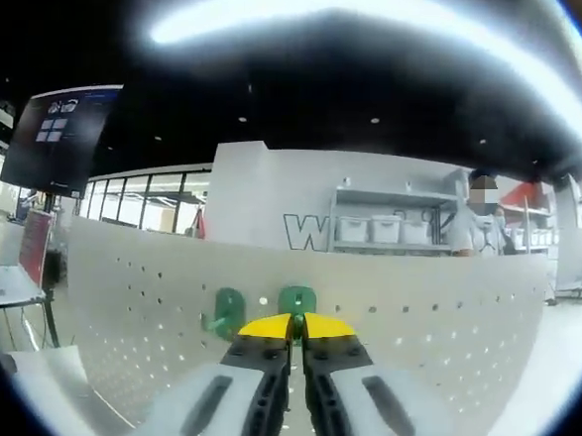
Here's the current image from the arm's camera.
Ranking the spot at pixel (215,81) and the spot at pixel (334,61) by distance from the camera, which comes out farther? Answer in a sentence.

My answer is the spot at pixel (215,81).

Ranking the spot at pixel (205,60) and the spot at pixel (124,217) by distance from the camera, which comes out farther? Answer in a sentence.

My answer is the spot at pixel (124,217).

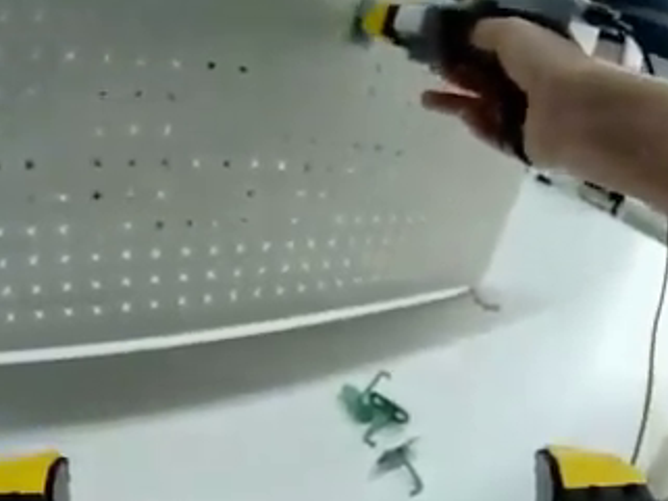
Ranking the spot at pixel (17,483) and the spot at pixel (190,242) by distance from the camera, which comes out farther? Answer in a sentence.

My answer is the spot at pixel (190,242).

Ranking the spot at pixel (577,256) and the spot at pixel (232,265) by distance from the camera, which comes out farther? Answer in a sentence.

My answer is the spot at pixel (577,256).

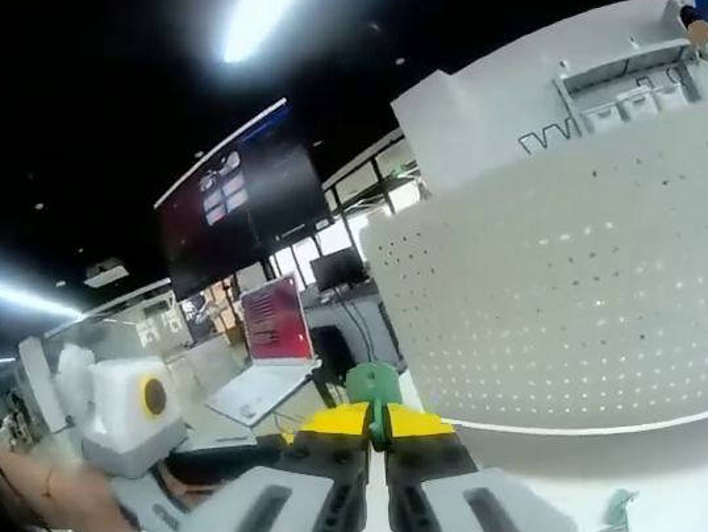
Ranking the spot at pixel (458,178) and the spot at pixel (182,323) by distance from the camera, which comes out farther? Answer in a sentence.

My answer is the spot at pixel (182,323).

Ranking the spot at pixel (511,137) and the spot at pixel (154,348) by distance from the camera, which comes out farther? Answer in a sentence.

My answer is the spot at pixel (154,348).

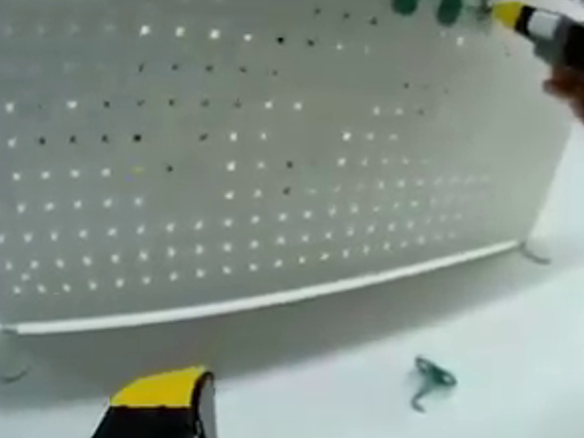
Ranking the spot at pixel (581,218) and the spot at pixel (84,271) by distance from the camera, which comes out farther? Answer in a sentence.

My answer is the spot at pixel (581,218).

